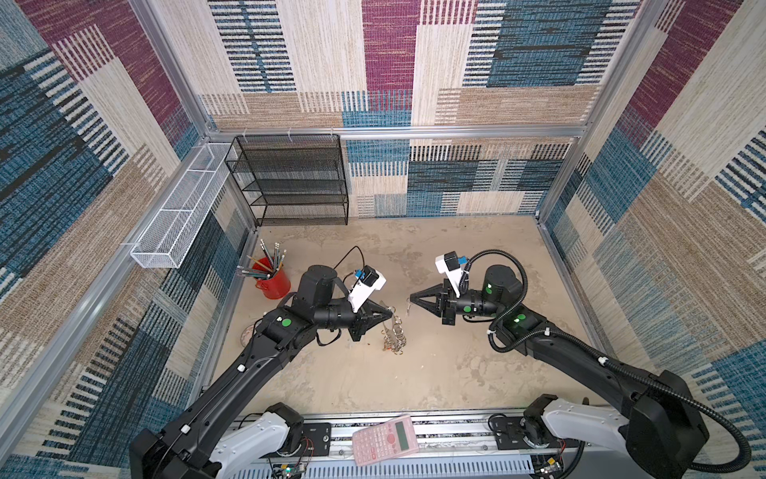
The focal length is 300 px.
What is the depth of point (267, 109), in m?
0.905
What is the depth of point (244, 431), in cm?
56.4
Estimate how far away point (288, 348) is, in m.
0.502
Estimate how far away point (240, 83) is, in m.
0.845
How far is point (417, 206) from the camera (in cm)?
123.4
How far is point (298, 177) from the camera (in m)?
1.110
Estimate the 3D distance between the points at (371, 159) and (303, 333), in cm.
71.3
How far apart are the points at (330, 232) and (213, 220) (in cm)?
40.2
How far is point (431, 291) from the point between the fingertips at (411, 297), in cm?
5.2
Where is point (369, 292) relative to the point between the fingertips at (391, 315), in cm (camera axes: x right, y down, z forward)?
-4.7, -6.1, -7.2
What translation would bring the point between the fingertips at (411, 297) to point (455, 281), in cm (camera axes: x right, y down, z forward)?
9.3, -4.2, -4.5
